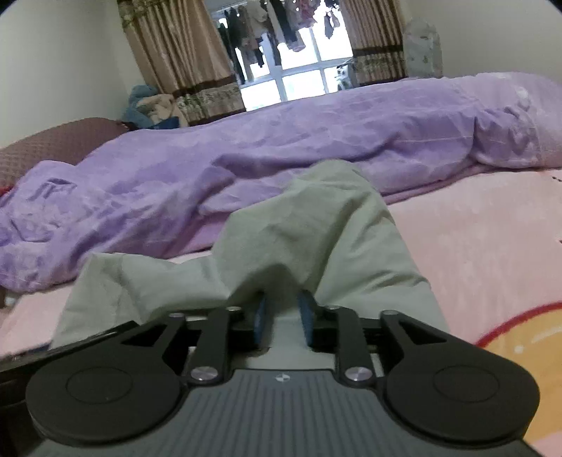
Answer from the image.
| grey-green garment pixel | <316, 239> |
| spatial distance point <489, 346> to point <336, 116> | 42.1 cm |
| more distant: point <398, 98> or the pink bed sheet at <485, 246> | Point <398, 98> |
| purple quilt pixel | <281, 148> |
